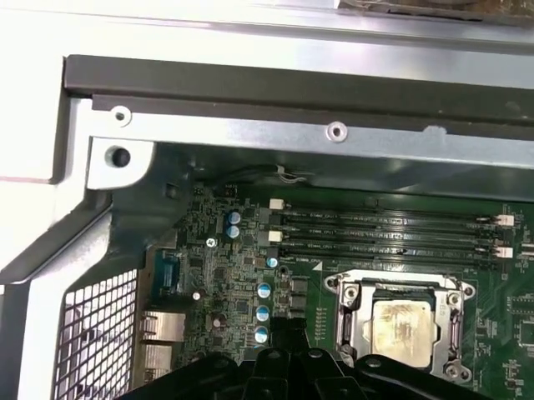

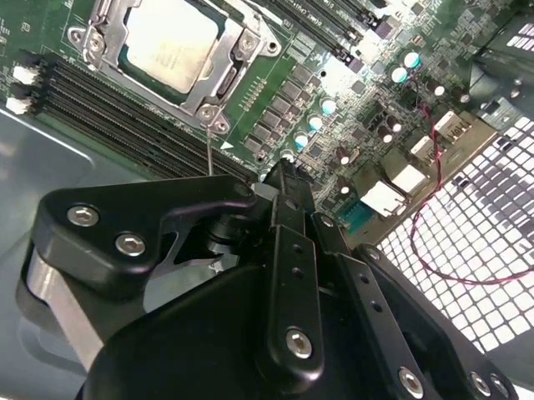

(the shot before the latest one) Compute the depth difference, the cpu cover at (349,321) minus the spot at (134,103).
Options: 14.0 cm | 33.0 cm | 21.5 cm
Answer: 14.0 cm
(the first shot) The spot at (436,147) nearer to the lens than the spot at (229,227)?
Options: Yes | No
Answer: Yes
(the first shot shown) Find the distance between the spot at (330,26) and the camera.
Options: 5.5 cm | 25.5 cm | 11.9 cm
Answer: 25.5 cm
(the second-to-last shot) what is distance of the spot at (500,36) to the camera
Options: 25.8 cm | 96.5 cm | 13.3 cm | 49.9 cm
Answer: 25.8 cm
